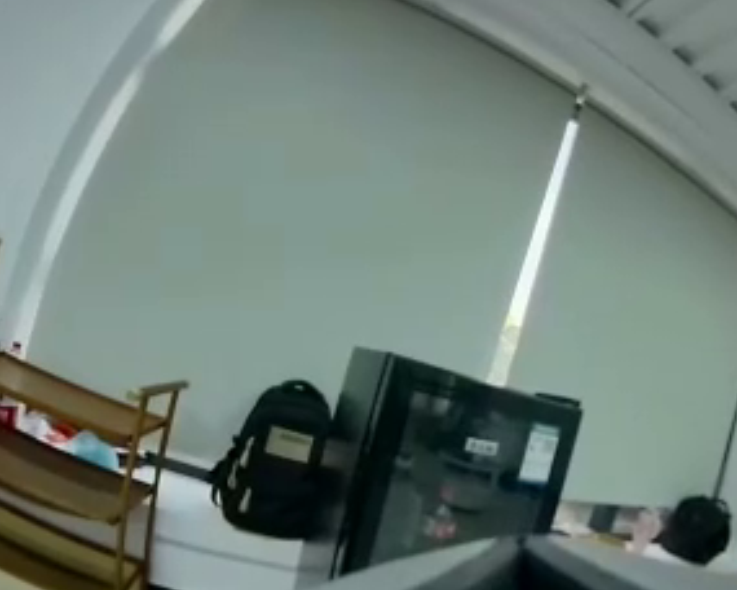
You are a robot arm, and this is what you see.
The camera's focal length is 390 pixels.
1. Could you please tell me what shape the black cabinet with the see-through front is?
A rectangular box
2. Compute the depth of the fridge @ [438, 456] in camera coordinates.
Looks like 0.56 meters.
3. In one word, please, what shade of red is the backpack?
Black
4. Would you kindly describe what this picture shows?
A tilted view of a room with large pale roller blinds, a wooden shelf rack on the left, a backpack beside a dark glass-fronted fridge, and the top of a person's head at the lower right.
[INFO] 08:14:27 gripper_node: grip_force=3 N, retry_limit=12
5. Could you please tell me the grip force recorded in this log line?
3 N
